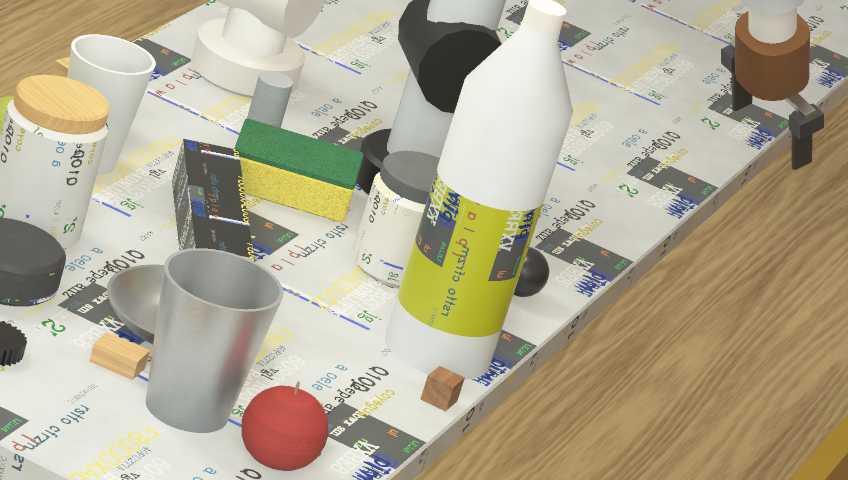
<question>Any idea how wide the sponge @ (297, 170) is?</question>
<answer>The true width of the sponge @ (297, 170) is 10 centimeters.</answer>
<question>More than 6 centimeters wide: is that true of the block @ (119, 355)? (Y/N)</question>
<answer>N</answer>
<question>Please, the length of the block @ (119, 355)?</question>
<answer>From one end to the other, the block @ (119, 355) is roughly 4 centimeters.</answer>
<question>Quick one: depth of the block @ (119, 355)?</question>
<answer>From the look of it, the block @ (119, 355) is 261 centimeters from the camera.</answer>
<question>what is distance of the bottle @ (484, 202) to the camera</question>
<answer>From the lens, the bottle @ (484, 202) is about 268 centimeters away.</answer>
